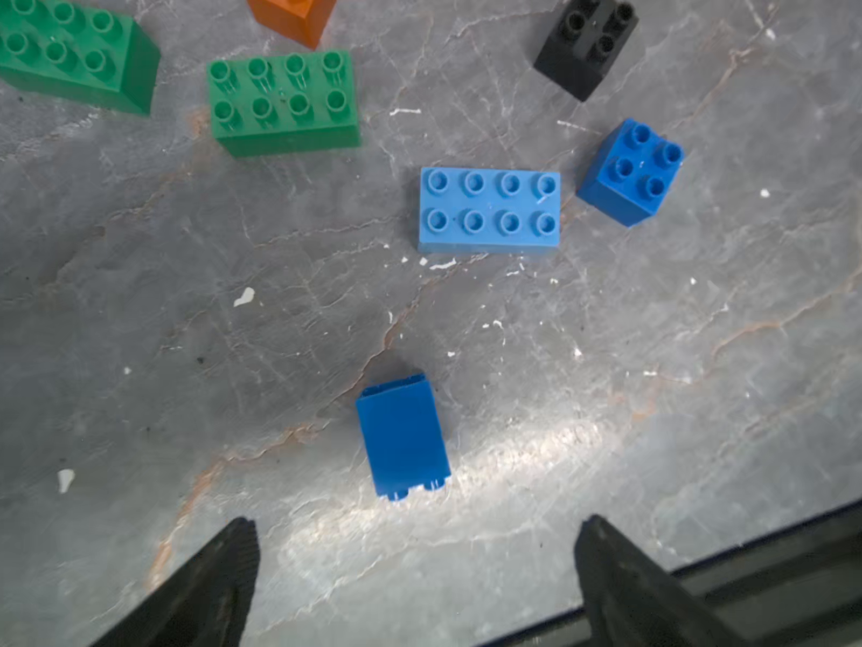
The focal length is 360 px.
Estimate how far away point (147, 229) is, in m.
0.17
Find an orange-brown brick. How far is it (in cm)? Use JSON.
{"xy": [293, 21], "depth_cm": 16.4}
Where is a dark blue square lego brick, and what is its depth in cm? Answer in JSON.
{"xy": [401, 429], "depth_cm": 14.7}
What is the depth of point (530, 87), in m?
0.18
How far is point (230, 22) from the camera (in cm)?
17.7
